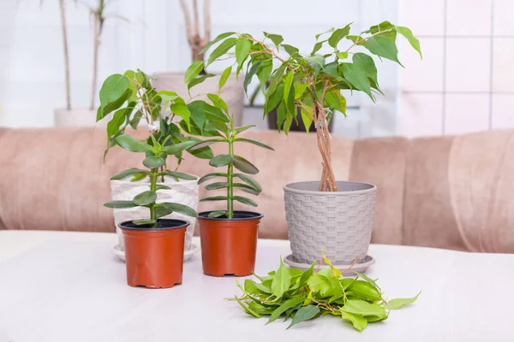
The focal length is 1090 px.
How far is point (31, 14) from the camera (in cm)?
322.4
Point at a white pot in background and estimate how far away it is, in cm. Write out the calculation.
Pixel: (205, 88)
Edge pixels: (153, 75), (243, 99)
Span in the image = √((243 - 153)² + (99 - 75)²) = 93 px
Physical span ≈ 23.2 cm
Depth = focal length · physical span / span in the image = 1090 · 23.2 / 93 = 271.9 cm
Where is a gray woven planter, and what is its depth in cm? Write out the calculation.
Pixel: (330, 221)
Edge pixels: (287, 222), (373, 219)
Span in the image = √((373 - 287)² + (222 - 219)²) = 86 px
Physical span ≈ 13.2 cm
Depth = focal length · physical span / span in the image = 1090 · 13.2 / 86 = 167.3 cm
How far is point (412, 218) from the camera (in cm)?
249.1
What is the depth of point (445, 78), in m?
3.042
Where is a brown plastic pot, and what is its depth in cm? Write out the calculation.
Pixel: (154, 253)
Edge pixels: (149, 286), (159, 220)
Span in the image = √((159 - 149)² + (286 - 220)²) = 67 px
Physical span ≈ 10.1 cm
Depth = focal length · physical span / span in the image = 1090 · 10.1 / 67 = 164.3 cm
